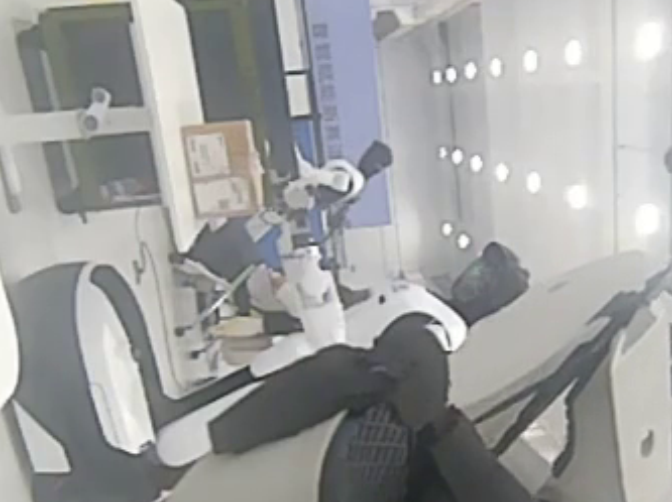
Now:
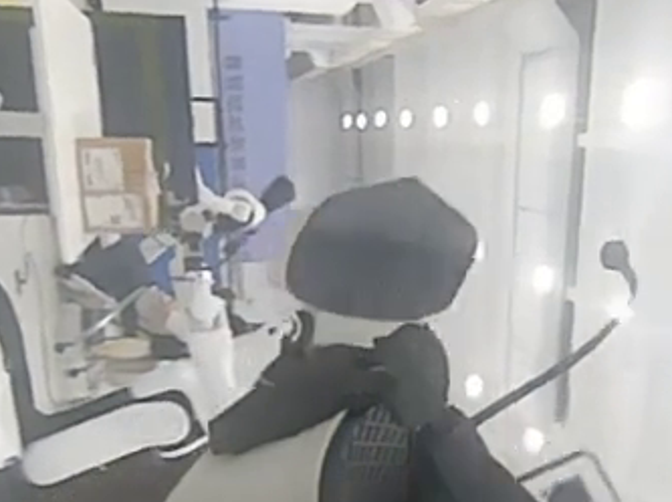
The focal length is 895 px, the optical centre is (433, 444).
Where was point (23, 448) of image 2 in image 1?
[155, 433]
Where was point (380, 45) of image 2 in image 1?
out of view
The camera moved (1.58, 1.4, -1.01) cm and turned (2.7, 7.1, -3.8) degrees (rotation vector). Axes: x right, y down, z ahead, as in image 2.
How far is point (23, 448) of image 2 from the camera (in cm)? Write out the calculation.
In image 1: (155, 433)
Lens distortion: small
Without the rotation = (155, 433) rotated by (-2.7, -7.1, 3.8) degrees = (28, 453)
Disparity in x = 28 - 23 = 5 px, too small to triangulate
Estimated depth: about 273.5 cm
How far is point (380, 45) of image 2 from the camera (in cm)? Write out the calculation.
In image 1: out of view, so can't triangulate
Estimated depth: about 669.1 cm
